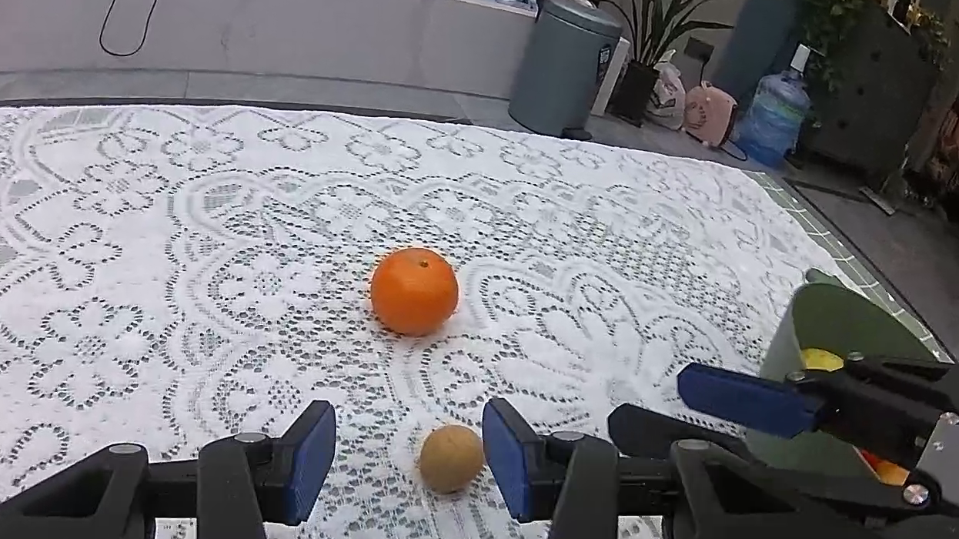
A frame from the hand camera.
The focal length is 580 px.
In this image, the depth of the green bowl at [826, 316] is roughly 29.1 centimetres.
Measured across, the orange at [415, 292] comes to 4.3 centimetres.
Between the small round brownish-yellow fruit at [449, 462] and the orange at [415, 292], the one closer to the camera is the small round brownish-yellow fruit.
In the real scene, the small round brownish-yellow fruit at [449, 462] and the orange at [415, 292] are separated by 8.7 centimetres, point to point.
